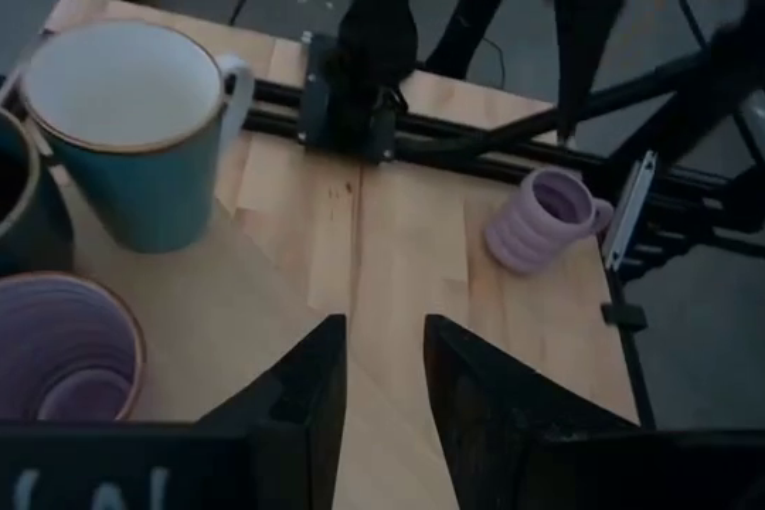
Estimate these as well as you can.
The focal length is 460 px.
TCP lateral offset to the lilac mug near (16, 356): 17 centimetres left
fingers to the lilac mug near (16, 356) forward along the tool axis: 9 centimetres
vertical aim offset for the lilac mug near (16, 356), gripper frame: 6 centimetres down
